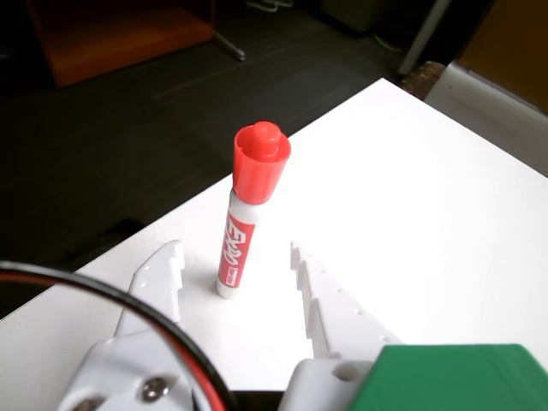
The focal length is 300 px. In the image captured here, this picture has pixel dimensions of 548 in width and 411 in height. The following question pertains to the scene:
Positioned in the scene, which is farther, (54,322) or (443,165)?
(443,165)

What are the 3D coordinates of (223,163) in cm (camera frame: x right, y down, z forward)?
(-16.7, -16.1, 102.7)

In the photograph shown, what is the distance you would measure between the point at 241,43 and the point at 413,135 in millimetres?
1500

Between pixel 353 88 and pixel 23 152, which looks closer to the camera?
pixel 23 152

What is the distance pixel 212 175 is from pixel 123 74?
0.627 meters

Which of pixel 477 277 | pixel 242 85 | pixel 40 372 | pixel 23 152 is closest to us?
pixel 40 372

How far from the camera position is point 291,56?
154.0 cm

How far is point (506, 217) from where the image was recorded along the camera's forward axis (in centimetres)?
23.7

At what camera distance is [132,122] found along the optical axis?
3.488 feet

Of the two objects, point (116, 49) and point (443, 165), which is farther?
point (116, 49)

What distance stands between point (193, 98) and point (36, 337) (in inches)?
47.21

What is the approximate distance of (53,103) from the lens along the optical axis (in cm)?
105.0

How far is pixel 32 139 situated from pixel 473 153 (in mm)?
1171

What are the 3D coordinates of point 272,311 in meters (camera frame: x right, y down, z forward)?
(0.000, 0.055, 0.161)

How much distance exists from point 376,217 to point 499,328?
9.9 cm

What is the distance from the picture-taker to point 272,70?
1429 mm

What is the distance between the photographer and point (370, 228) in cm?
21.0

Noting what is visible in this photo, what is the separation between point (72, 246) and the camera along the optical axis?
0.773 meters

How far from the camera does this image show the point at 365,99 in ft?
0.982

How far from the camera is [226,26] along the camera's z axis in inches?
63.09

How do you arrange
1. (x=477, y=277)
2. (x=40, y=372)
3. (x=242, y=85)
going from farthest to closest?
(x=242, y=85) > (x=477, y=277) > (x=40, y=372)

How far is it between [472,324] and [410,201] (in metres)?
0.092

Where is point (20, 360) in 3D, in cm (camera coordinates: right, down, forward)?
(-10.6, 6.3, 12.2)
